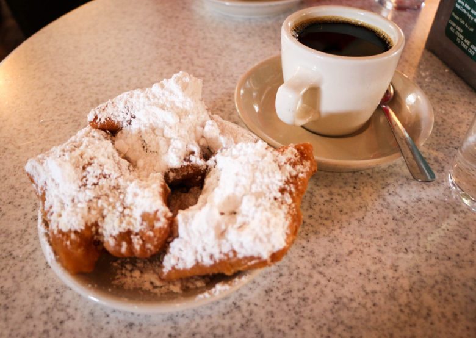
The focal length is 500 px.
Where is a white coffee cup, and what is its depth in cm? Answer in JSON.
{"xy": [334, 75], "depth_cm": 37.8}
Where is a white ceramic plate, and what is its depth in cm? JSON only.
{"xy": [137, 298], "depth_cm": 29.7}
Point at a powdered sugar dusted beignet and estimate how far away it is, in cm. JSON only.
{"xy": [162, 128], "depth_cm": 35.2}
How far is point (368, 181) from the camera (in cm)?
40.2
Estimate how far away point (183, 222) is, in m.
0.298
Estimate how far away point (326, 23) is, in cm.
43.6
